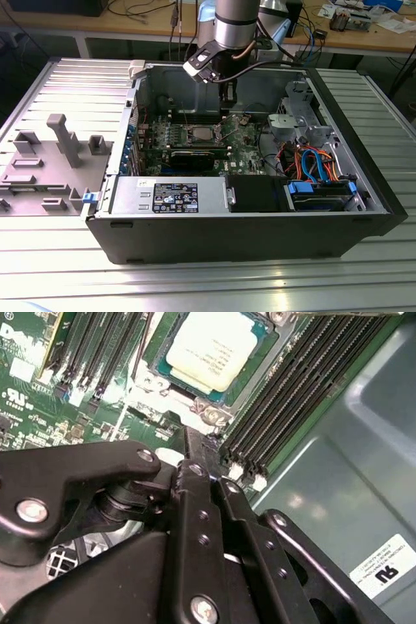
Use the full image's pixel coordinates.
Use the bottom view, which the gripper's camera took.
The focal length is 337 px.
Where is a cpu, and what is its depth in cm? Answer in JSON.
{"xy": [209, 346], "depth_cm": 19.2}
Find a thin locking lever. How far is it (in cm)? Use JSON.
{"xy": [349, 312], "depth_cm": 14.6}
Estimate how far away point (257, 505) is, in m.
0.256
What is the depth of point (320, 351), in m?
0.201
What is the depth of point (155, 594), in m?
0.069
